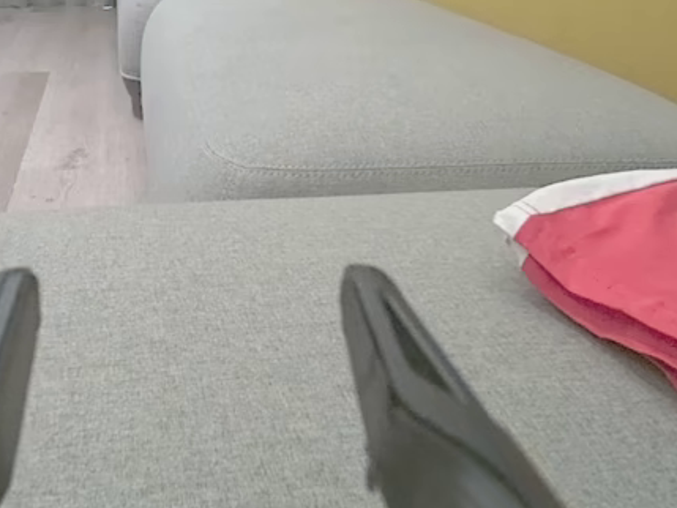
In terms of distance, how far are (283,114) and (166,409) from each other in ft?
1.647

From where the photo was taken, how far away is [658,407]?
31.0 cm

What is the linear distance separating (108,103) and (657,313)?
1.841 meters

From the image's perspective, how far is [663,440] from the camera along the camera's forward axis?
29.5cm

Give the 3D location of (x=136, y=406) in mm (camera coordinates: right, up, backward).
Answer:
(-74, -56, -278)

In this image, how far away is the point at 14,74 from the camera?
218.8cm

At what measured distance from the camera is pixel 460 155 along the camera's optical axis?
71.9cm

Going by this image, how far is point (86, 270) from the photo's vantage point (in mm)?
369

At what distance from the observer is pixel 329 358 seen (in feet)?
1.033

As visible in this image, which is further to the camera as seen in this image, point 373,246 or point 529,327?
point 373,246

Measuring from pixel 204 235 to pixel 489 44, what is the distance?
0.735 meters

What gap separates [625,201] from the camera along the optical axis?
37.8 cm

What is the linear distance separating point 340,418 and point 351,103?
52.1cm

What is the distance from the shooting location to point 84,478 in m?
0.244

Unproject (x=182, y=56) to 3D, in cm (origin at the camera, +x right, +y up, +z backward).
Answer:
(-21.6, 27.8, -105.4)

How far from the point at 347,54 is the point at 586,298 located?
25.19 inches

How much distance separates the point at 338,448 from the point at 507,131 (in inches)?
21.22

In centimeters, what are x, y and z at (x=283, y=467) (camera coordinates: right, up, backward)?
(-1.9, -7.1, -25.9)

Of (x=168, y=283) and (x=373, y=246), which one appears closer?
(x=168, y=283)

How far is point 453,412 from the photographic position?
85 millimetres
